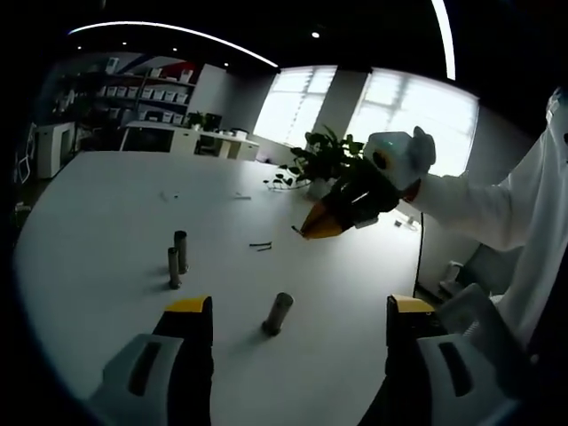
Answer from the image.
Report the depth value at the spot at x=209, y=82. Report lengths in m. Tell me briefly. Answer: Around 3.84 m.
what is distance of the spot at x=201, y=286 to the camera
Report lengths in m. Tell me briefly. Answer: Its depth is about 0.23 m.
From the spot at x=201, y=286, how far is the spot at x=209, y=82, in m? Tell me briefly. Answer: Somewhere around 5.78 m.
